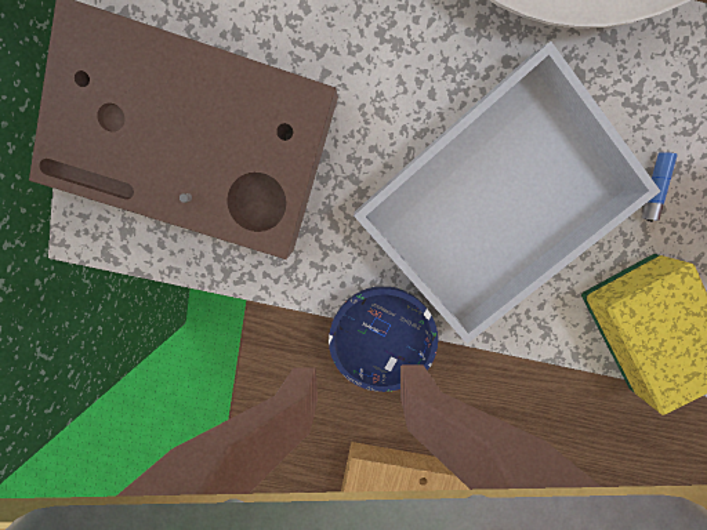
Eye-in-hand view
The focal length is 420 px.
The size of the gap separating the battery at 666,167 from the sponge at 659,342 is 2.4 cm.
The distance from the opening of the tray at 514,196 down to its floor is 2.4 cm.
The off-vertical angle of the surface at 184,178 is 90 degrees.
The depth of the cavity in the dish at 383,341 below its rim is 1.6 cm.
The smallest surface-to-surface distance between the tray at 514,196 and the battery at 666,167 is 1.0 cm.
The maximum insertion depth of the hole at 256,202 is 1.9 cm.
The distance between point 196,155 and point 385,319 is 16.5 cm.
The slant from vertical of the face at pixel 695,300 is 90 degrees.
